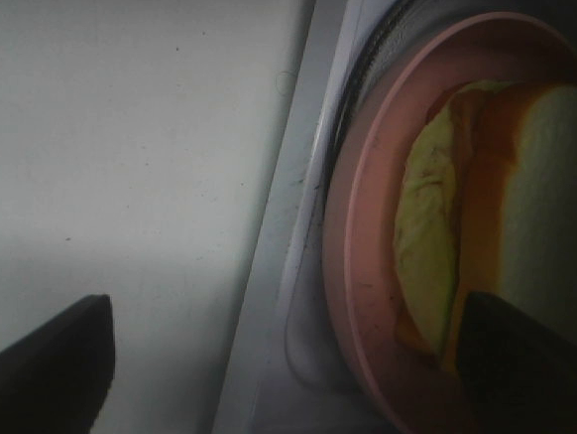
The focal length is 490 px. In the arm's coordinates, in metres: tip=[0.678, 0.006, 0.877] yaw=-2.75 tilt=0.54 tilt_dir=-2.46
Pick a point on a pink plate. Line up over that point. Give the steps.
Pink plate: pixel (498, 46)
Where the gripper would land: (140, 215)
Gap right in the image ≈ 0.155 m
Gap up in the image ≈ 0.079 m
Image right, in the arm's axes = (cos(yaw), sin(yaw)) = (cos(-2.75), sin(-2.75)) = (-0.924, -0.382)
Image up, in the arm's axes = (-sin(yaw), cos(yaw)) = (0.382, -0.924)
Move = gap right × image right + gap up × image up = 0.155 × (-0.924, -0.382) + 0.079 × (0.382, -0.924) = (-0.113, -0.132) m
New position = tip + move = (0.678, 0.006) + (-0.113, -0.132) = (0.565, -0.126) m
Distance to move = √((-0.113)² + (-0.132)²) = 0.174 m
Lined up before the move (within 0.02 m)? 0.174 ≥ 0.02, so no
